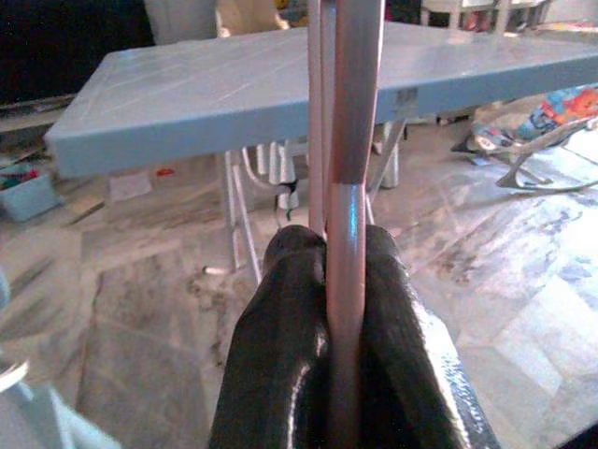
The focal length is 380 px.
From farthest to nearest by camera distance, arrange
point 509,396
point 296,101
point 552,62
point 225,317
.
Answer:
point 225,317
point 509,396
point 552,62
point 296,101

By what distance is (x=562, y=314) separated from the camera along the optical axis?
1.062 metres

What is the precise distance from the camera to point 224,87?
0.491 meters

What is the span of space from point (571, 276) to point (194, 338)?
117.3cm

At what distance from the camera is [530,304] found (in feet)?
3.611

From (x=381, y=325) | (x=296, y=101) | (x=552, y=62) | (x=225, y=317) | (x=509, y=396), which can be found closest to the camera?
(x=381, y=325)

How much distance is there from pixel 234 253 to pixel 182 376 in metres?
0.345

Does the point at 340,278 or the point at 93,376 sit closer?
the point at 340,278

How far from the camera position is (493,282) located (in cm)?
118.0

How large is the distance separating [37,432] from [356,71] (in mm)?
766

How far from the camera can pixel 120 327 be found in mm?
1141

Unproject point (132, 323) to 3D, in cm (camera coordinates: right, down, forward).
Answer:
(-51.1, 30.3, 115.2)

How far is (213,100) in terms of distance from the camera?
0.434 metres

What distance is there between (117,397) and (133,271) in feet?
1.671

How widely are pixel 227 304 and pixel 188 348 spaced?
184mm

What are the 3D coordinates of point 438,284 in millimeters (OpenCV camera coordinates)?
(437, 193, 1191)

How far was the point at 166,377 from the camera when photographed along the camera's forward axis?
98.6cm

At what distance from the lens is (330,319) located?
0.063 meters

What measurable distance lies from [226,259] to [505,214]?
1.096 metres

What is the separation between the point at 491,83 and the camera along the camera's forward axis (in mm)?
499

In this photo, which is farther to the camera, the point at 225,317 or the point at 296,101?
the point at 225,317

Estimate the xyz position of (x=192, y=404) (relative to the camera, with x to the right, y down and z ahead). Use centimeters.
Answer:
(-25.9, 43.9, 91.6)

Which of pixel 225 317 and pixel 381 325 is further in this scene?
pixel 225 317
